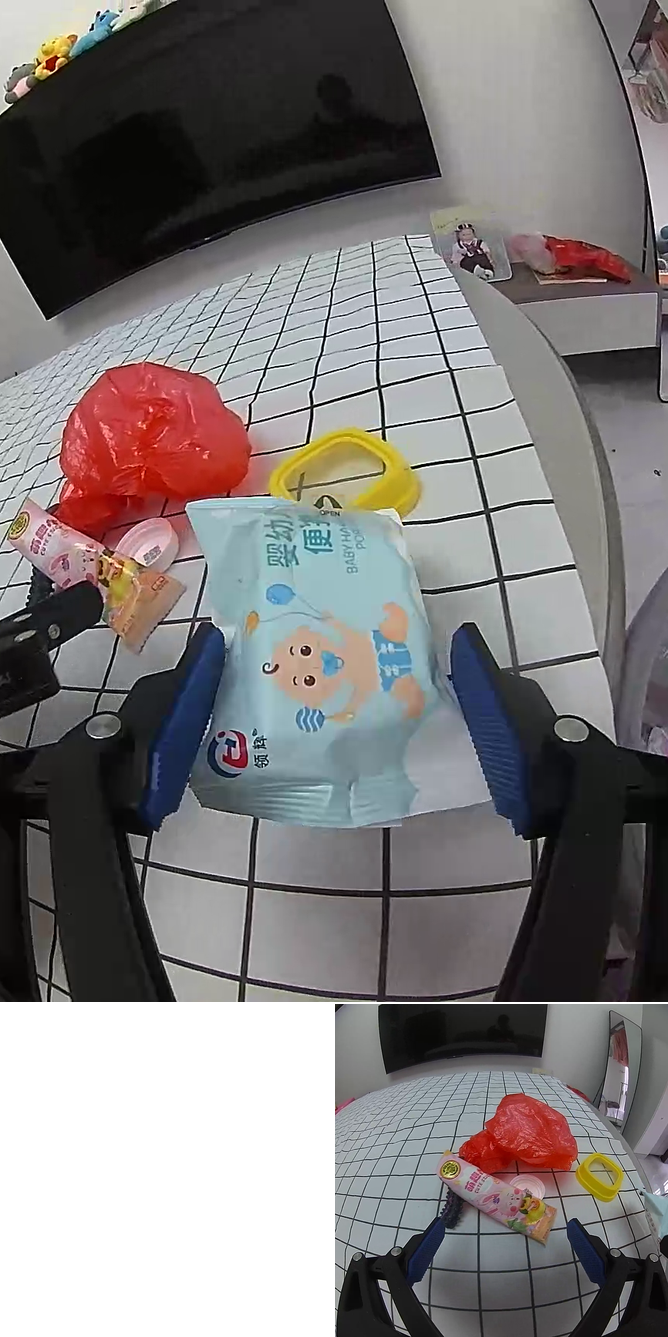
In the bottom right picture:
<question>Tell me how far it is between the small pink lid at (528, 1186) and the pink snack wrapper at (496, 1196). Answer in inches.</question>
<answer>2 inches</answer>
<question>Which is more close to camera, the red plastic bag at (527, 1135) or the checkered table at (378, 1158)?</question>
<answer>the red plastic bag</answer>
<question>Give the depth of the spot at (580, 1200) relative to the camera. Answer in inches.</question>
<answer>7 inches</answer>
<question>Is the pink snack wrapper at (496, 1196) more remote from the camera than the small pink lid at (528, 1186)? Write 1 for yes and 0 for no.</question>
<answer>0</answer>
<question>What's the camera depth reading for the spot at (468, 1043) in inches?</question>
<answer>36 inches</answer>
